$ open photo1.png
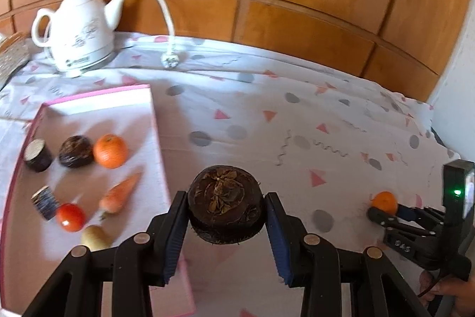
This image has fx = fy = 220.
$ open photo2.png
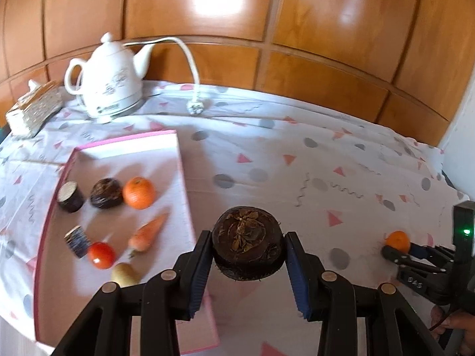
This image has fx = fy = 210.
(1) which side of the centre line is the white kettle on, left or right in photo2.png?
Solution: left
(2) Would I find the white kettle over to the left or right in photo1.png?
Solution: left
